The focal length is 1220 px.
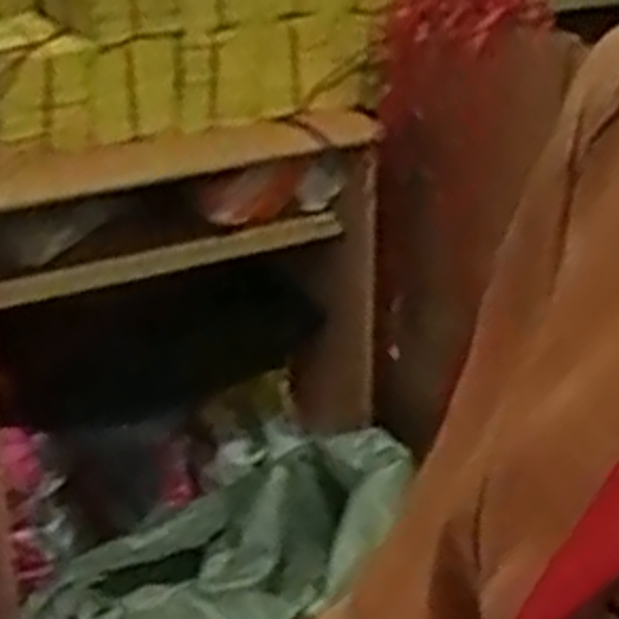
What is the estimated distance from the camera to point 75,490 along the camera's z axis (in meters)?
1.91

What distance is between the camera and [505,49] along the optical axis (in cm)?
164.3

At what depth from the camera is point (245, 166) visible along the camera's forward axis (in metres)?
1.79

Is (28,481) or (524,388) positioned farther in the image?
(28,481)

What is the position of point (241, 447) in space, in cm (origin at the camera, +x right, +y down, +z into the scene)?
(-11.5, 23.5, 206.4)

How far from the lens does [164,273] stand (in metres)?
1.75

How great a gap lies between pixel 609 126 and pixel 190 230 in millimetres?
1532

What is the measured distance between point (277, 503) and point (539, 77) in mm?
687

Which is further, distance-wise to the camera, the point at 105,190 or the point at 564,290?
the point at 105,190

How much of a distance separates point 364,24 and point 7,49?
54.3cm

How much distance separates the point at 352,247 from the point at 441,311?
19.1cm

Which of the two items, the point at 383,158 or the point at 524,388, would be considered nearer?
the point at 524,388

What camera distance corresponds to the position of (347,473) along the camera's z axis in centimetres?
177.3

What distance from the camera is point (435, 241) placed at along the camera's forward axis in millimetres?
1795

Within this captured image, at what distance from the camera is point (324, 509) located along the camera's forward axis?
5.829ft

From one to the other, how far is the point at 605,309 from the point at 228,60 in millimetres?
1558

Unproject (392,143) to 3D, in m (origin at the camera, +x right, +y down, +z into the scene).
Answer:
(0.119, -0.236, 1.772)

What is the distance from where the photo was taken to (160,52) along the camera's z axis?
5.412ft

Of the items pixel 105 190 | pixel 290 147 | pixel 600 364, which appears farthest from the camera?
pixel 290 147

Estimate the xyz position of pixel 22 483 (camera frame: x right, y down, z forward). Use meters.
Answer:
(-0.441, 0.268, 1.866)

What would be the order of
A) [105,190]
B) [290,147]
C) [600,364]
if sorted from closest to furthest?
[600,364] → [105,190] → [290,147]

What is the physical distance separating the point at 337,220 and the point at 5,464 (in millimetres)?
633

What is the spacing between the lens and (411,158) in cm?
176.7
